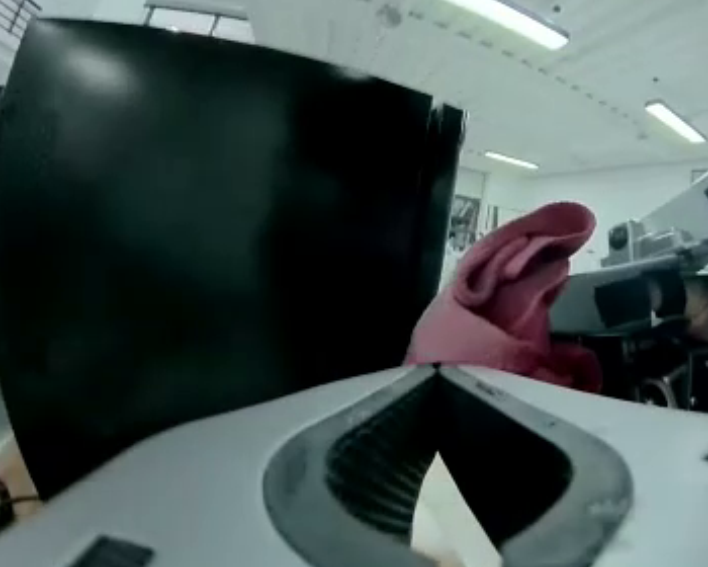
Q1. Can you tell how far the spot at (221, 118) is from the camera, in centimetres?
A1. 19.8 cm.

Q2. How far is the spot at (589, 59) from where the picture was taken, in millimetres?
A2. 1757 mm.

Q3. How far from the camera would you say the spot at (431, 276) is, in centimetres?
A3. 26.6 cm.

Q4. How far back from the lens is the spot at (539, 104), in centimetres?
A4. 285.8 cm.

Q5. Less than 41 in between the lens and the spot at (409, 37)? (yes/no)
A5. No.

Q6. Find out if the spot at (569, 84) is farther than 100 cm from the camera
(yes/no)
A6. Yes.

